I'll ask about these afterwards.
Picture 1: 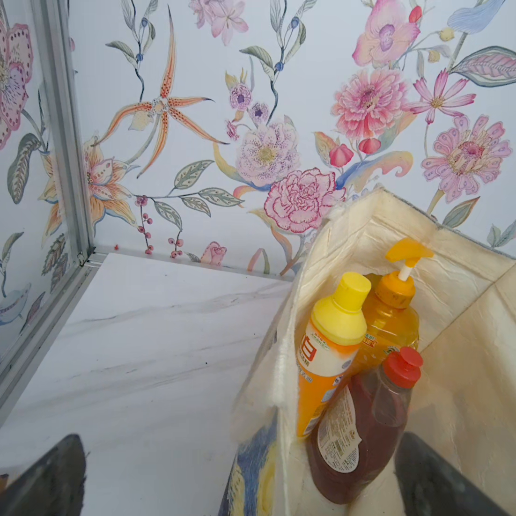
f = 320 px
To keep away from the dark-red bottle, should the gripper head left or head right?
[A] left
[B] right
A

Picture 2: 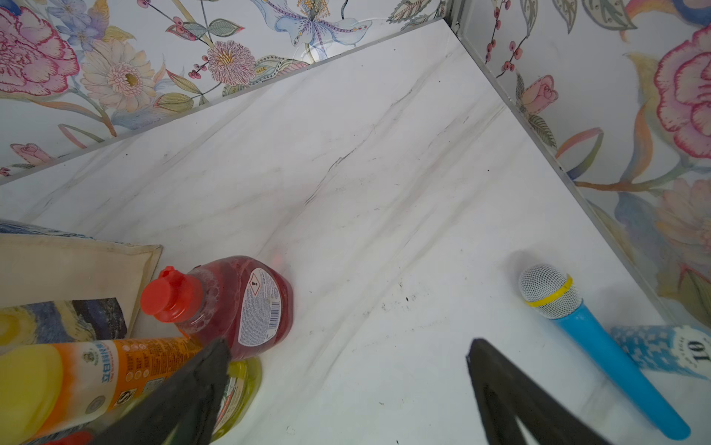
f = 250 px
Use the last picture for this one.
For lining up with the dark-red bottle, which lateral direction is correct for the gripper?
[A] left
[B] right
A

